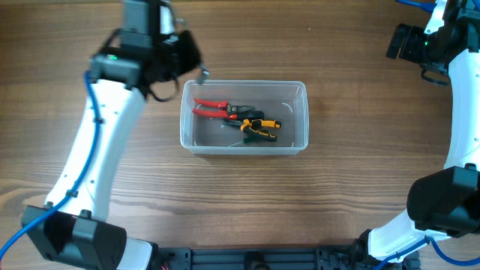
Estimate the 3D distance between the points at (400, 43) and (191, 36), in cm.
41.4
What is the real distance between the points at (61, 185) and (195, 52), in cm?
32.2
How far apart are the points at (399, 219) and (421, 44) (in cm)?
32.8
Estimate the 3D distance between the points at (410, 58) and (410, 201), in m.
0.302
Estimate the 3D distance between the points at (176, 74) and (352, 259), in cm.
53.3
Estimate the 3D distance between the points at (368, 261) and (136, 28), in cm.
60.7
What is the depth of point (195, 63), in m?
0.621
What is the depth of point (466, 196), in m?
0.428
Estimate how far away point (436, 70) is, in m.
0.673
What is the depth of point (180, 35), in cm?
61.7
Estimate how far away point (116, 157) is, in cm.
45.7
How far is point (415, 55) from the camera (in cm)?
66.8
